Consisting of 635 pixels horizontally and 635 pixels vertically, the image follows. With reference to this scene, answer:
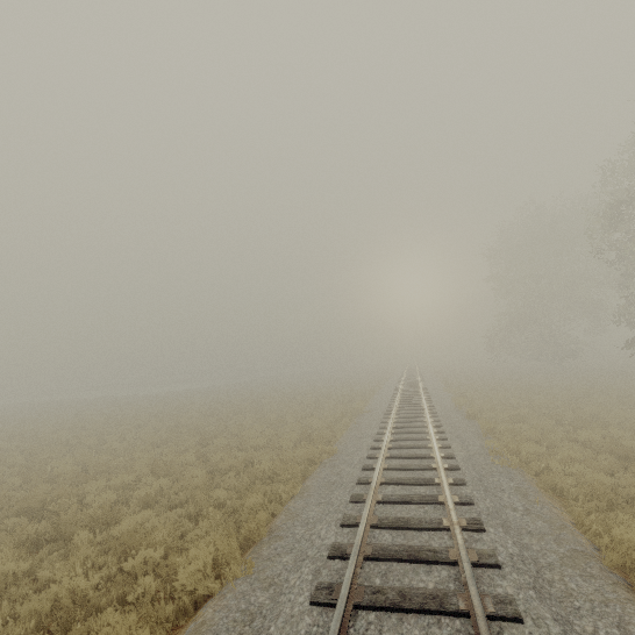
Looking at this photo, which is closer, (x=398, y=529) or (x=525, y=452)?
(x=398, y=529)

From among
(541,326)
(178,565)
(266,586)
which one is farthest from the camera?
(541,326)

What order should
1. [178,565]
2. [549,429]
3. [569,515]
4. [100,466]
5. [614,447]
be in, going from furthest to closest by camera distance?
[549,429]
[100,466]
[614,447]
[569,515]
[178,565]

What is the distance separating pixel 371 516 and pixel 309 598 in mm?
2364

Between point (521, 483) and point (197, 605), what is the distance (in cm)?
735

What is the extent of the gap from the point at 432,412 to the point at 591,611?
1354 centimetres

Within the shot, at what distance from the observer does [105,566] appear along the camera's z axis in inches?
262

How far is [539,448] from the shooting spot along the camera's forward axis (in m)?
11.8

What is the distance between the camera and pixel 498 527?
21.5ft

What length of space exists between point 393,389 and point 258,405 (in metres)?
10.8

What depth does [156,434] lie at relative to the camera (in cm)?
1928

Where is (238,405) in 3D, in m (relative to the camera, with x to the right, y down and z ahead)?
(-6.19, 7.00, 29.70)

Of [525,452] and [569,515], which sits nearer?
[569,515]

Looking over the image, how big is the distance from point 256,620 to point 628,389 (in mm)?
26342

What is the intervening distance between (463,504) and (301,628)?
14.1 feet

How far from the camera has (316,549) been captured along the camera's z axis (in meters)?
6.26

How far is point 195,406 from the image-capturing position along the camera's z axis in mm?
29146

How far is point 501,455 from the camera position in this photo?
1106cm

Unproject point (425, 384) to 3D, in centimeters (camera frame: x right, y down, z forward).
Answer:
(913, 571, 3163)

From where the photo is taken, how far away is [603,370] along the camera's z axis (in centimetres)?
3321

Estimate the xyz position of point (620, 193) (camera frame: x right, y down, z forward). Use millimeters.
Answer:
(18782, -7624, 22757)

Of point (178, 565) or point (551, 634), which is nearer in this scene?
point (551, 634)

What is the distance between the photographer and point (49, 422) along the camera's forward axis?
27.1 m
